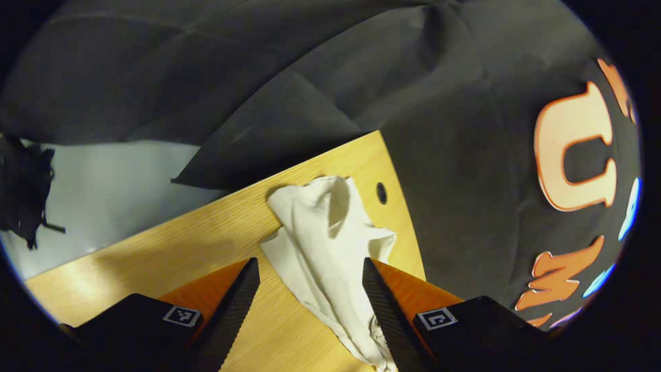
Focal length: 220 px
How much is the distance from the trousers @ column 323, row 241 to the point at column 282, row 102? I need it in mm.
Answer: 381 mm
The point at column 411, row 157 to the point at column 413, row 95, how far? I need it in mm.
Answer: 188 mm
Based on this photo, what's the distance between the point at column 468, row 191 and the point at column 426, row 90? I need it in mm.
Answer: 313 mm
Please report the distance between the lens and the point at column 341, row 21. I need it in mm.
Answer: 289 mm
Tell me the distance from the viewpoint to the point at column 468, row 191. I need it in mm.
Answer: 504 mm
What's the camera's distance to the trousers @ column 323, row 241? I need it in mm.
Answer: 270 mm
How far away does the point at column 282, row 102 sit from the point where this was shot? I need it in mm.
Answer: 473 mm
